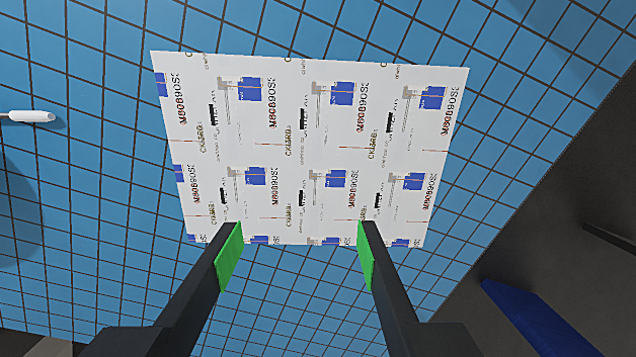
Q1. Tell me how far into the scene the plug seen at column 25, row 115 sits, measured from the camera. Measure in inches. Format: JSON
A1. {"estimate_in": 8.2}

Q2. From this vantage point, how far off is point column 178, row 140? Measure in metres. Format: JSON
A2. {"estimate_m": 0.230}

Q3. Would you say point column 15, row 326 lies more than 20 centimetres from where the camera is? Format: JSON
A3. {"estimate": true}

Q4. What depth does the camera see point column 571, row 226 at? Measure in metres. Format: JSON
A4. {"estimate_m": 1.173}

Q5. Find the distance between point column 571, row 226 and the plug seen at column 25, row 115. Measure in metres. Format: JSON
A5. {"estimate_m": 1.918}

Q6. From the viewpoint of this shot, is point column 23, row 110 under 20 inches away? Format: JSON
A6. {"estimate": true}

